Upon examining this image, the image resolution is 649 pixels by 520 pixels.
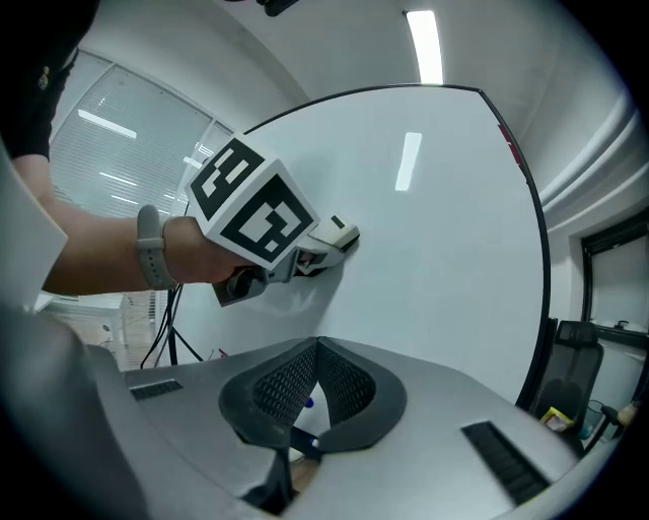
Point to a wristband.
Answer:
(153, 247)

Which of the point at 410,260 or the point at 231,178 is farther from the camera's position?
the point at 410,260

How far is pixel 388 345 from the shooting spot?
210 mm

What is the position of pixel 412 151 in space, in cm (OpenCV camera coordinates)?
(16.9, -20.2, 23.4)

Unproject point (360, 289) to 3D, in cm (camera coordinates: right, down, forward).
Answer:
(6.0, 5.2, 24.2)

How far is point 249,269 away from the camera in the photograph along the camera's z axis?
0.162m

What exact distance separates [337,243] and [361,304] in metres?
0.106

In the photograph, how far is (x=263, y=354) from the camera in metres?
0.078

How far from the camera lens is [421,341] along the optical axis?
0.192 metres

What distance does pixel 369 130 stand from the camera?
27.5cm

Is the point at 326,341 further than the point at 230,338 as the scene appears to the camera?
No

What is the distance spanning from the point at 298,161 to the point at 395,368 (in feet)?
1.353

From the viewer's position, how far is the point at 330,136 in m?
0.314

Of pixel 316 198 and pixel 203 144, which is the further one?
pixel 203 144

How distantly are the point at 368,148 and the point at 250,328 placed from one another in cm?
47.7

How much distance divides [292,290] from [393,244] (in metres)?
0.203

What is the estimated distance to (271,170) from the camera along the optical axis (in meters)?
0.075

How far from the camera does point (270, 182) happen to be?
0.080 m
